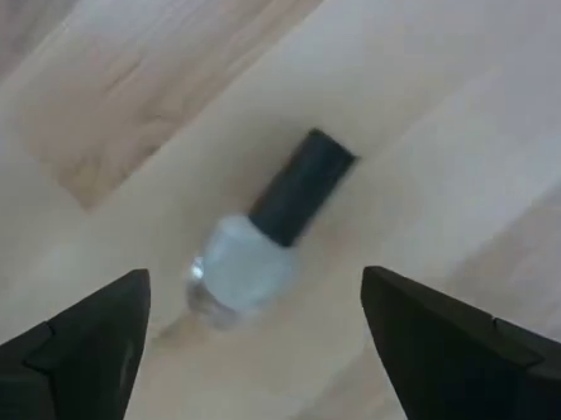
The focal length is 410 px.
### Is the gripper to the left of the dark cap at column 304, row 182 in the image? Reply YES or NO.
YES

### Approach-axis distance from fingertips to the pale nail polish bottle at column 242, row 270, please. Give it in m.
The approach-axis offset between the TCP and the pale nail polish bottle at column 242, row 270 is 0.014 m.

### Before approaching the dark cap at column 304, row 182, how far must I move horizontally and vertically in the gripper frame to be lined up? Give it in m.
The alignment correction needed for the dark cap at column 304, row 182 in the gripper's frame is 0.013 m right and 0.021 m up.

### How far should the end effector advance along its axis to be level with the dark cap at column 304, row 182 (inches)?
Projected onto the approach axis, the distance from the fingertips to the dark cap at column 304, row 182 comes to 0.7 in.

